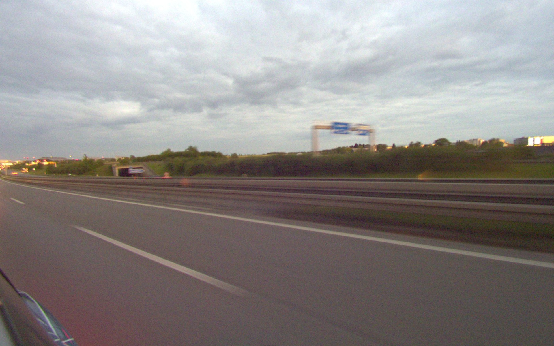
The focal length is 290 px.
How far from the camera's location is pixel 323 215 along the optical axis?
938 cm

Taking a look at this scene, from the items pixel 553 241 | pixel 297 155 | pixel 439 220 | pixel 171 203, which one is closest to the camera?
pixel 553 241

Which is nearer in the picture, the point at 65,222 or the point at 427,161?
the point at 65,222

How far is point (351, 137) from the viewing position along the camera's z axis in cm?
5809

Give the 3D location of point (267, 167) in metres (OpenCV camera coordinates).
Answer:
(-0.95, -0.93, 57.65)

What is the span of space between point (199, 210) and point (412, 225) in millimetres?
8627

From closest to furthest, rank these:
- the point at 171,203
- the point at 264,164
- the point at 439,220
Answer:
the point at 439,220
the point at 171,203
the point at 264,164

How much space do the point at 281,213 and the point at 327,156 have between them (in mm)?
36794

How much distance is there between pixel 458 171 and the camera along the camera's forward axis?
109 feet

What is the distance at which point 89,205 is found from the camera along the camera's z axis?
15.6 m

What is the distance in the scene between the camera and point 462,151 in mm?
32671

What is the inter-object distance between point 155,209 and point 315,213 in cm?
768

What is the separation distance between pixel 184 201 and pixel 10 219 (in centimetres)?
756

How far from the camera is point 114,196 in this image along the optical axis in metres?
22.1

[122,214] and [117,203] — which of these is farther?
[117,203]

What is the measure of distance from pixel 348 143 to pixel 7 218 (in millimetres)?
55037

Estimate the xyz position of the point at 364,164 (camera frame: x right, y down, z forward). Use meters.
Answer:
(12.41, -1.00, 38.73)

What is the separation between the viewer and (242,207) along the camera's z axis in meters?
12.8

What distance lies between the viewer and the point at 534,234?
19.2 feet

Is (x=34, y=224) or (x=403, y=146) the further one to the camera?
(x=403, y=146)

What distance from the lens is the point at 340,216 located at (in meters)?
8.98

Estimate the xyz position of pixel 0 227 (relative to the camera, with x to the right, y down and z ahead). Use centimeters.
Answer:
(-843, 166, 892)

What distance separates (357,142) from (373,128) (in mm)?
4568
